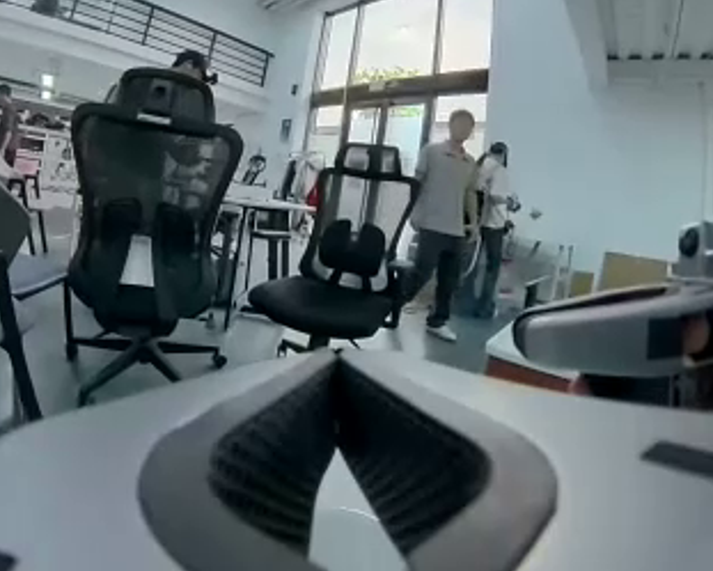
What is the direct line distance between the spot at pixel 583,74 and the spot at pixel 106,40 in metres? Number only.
6.56

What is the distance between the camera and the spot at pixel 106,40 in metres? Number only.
3.60

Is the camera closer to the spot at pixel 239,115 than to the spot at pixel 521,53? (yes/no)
no

